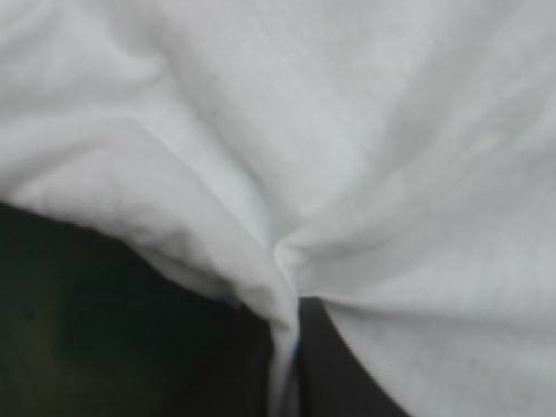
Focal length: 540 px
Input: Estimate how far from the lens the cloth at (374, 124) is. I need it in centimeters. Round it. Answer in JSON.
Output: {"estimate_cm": 12}
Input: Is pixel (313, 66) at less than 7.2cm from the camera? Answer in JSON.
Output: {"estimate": false}
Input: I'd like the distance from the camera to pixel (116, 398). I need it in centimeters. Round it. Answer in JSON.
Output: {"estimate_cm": 12}
